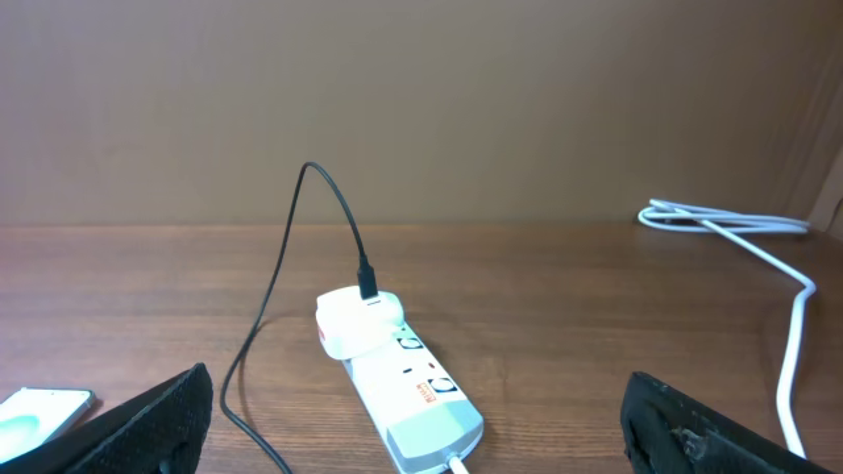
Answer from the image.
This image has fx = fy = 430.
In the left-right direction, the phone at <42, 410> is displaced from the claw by 28.3cm to the left.
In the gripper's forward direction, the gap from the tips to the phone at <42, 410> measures 16.2cm.
